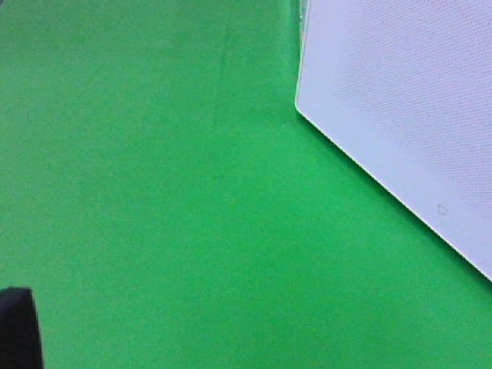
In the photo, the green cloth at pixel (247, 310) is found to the left of the gripper.
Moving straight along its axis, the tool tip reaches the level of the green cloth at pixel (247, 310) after 0.25 m.
